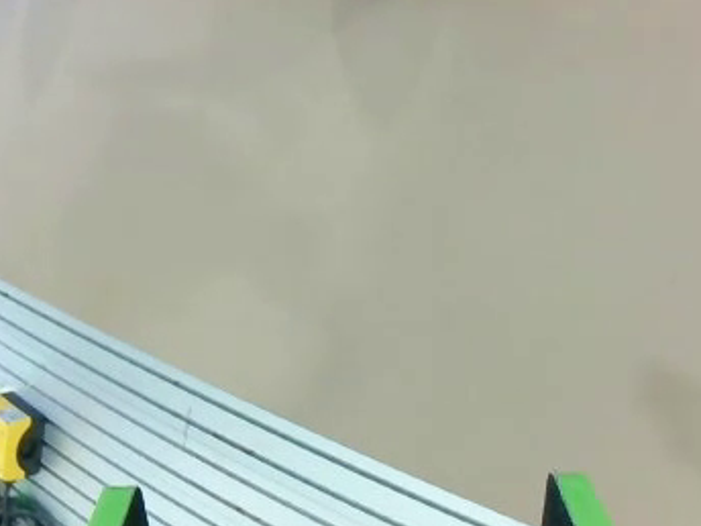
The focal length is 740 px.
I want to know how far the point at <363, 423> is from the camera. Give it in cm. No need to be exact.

44cm

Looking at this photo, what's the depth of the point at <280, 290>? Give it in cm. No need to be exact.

46cm

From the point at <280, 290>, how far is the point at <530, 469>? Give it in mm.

188mm

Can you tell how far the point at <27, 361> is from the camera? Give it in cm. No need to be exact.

82cm

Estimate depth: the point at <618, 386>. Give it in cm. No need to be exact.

36cm

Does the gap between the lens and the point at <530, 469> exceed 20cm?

yep

